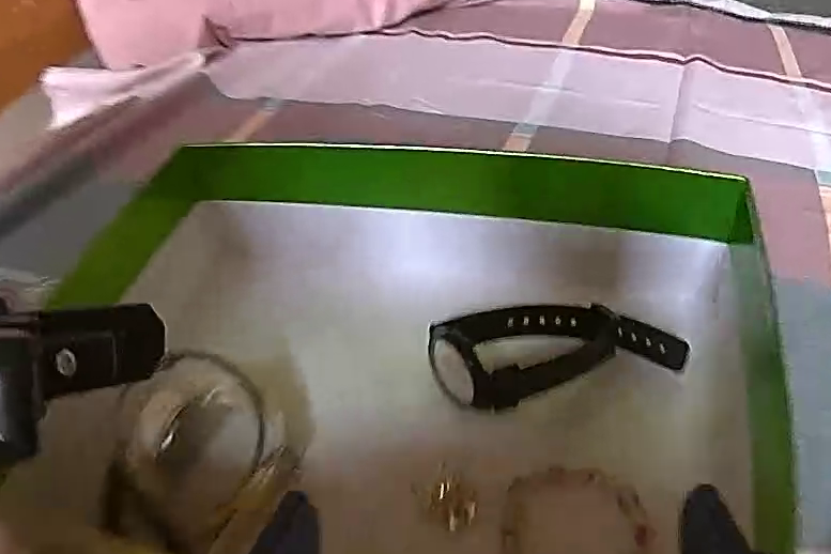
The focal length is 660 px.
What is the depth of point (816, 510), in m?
0.229
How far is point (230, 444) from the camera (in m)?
0.258
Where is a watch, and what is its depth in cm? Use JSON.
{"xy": [492, 390], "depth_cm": 25.1}
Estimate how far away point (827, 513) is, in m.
0.227
